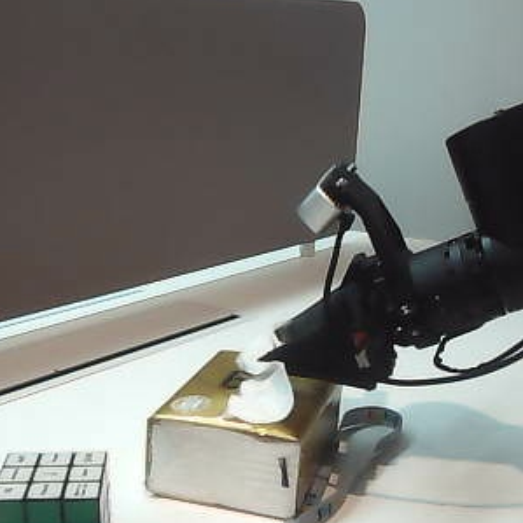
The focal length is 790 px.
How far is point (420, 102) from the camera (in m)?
1.181
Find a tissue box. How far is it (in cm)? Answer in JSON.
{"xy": [205, 457], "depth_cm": 49.1}
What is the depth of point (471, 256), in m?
0.469
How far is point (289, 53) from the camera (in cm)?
102.4
